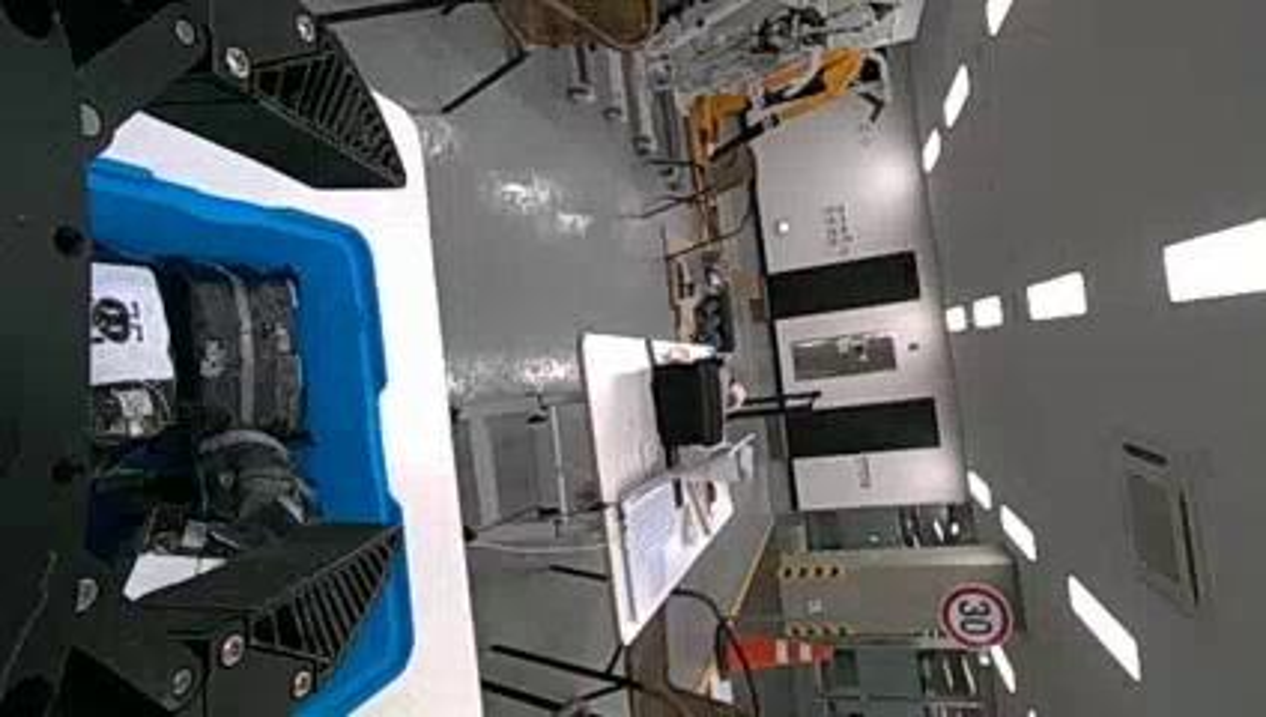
[INFO] the traffic cone at column 774, row 652 range from camera: 460cm
[INFO] estimated depth of the white label at column 132, row 321: 34cm
[INFO] the round sign at column 977, row 616 real width: 43cm
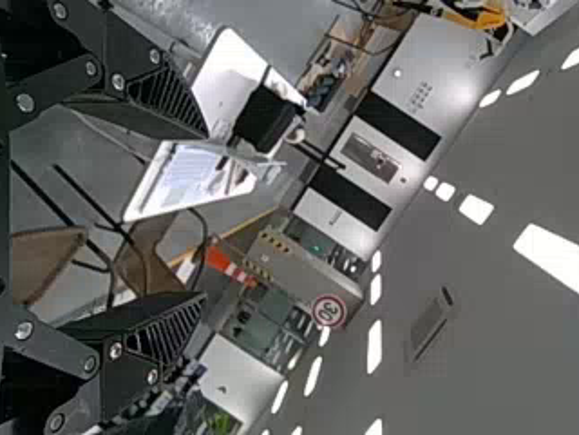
[INFO] the round red-rimmed sign at column 328, row 310 range from camera: 500cm
[INFO] the round red-rimmed sign at column 328, row 310 real width: 44cm
